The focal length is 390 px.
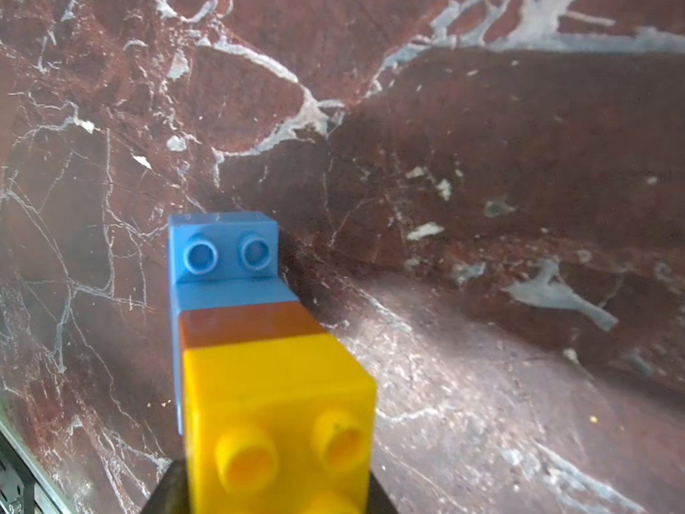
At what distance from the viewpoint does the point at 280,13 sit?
0.141m

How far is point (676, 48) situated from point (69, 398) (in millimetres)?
359

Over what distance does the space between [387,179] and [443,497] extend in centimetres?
10.8

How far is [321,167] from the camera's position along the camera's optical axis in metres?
0.146

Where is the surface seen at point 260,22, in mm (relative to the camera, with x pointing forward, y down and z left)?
(145, -83, 32)

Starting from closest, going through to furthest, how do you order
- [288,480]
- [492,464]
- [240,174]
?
[288,480], [492,464], [240,174]

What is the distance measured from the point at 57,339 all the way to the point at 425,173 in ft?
0.936

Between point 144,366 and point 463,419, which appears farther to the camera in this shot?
point 144,366

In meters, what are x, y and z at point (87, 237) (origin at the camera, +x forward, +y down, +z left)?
(0.220, -0.012, 0.160)

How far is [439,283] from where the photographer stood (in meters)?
0.137

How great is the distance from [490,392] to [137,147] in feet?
0.606

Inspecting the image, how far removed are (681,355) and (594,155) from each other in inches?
2.01

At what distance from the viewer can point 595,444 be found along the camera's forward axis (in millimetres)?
128

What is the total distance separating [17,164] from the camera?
0.243 metres

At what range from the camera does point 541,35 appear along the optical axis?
4.50 inches

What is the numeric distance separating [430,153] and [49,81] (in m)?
0.231

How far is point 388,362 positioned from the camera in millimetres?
150

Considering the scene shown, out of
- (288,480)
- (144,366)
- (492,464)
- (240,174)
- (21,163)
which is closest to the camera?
(288,480)

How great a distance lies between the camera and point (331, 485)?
0.068m

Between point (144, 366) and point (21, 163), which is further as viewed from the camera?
point (21, 163)

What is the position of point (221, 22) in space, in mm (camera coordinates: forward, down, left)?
(152, -89, 50)

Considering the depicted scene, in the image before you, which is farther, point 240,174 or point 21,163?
point 21,163

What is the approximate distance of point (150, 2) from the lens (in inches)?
6.51
